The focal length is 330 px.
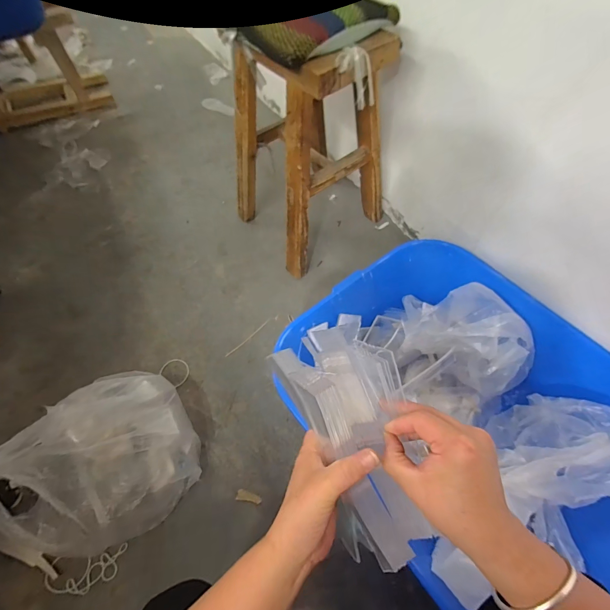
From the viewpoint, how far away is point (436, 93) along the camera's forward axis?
0.67 metres

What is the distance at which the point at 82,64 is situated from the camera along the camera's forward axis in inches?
57.15

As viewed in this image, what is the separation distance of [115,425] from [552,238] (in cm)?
90.9

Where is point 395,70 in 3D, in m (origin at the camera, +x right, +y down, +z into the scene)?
(0.195, -0.506, 0.716)

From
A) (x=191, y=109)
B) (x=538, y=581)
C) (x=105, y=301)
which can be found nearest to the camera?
(x=538, y=581)

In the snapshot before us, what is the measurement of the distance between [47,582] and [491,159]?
112.3 centimetres

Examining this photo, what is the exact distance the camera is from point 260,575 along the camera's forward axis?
10.41 inches

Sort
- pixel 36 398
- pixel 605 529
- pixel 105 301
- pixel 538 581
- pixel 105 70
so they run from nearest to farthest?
pixel 538 581 < pixel 605 529 < pixel 36 398 < pixel 105 301 < pixel 105 70

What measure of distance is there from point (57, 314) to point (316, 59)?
0.84 m

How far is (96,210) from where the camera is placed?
3.450ft

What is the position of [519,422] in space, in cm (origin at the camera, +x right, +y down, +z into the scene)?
(41.9, 22.9, 64.9)

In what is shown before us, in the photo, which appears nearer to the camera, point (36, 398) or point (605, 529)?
point (605, 529)

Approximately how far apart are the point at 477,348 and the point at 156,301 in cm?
76.3

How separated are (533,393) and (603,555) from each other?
10.77 inches

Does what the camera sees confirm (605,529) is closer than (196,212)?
Yes

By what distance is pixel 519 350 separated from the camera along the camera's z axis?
24.15 inches

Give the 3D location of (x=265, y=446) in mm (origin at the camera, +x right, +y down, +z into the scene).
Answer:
(-83, 299, 701)

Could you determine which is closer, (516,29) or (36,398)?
(516,29)

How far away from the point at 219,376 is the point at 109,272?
455 millimetres

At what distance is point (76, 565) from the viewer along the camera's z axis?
59.5 centimetres

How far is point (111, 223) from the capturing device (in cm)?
103.5

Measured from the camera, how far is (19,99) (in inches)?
51.05

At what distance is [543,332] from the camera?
0.67 meters
